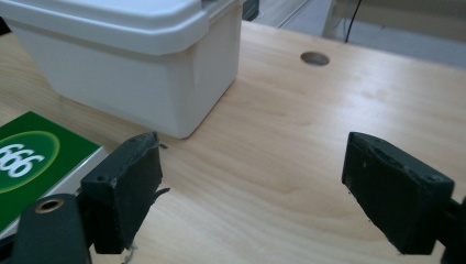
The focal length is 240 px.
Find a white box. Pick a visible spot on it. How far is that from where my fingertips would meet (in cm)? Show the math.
Where the fingertips would meet: pixel (251, 145), depth ≈ 11.2 cm
White box: pixel (126, 61), depth ≈ 21.4 cm
Ahead = object depth − fingertip depth = 21.4 − 11.2 = 10.2 cm
Right of the fingertips ≈ -10.4 cm
Down from the fingertips ≈ -7.0 cm
Straight-line distance = √(ahead² + right² + down²) = √(10.2² + (-10.4)² + (-7.0)²) = 16.2 cm
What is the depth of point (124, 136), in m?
0.281
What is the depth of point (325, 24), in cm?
139.4
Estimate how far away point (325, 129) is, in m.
0.293
